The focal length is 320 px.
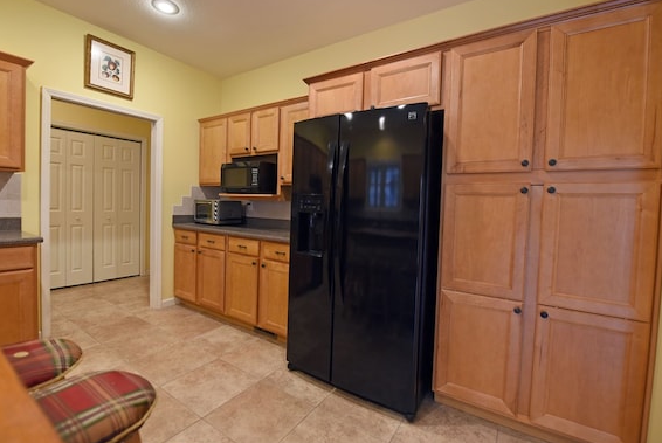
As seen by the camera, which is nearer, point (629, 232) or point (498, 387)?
point (629, 232)

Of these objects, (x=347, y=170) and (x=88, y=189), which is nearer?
(x=347, y=170)

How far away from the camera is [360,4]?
2.40 m

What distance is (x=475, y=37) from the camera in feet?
5.76

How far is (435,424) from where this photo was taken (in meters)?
1.81

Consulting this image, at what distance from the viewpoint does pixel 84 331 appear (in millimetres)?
2720

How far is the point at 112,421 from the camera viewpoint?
84cm

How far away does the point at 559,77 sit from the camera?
1580mm

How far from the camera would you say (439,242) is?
6.19 feet

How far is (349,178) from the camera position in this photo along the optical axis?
6.28 ft

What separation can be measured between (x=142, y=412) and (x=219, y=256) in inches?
87.1

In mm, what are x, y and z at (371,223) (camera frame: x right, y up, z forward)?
(227, -13, 1849)

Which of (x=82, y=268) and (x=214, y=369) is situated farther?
(x=82, y=268)

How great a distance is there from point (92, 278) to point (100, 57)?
2.92 metres

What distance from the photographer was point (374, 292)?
6.12 feet

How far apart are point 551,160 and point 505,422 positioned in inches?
55.9

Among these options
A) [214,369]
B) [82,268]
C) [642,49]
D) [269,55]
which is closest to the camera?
[642,49]

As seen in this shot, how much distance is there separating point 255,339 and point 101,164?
339cm

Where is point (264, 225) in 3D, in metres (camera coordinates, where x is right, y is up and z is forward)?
(-0.73, -0.04, 3.46)

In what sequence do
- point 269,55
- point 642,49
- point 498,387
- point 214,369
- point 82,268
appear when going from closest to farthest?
point 642,49 < point 498,387 < point 214,369 < point 269,55 < point 82,268

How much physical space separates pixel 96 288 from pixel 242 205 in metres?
2.33

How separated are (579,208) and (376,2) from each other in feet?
6.43

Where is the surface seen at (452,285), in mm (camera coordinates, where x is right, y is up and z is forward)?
(681, -364, 1852)
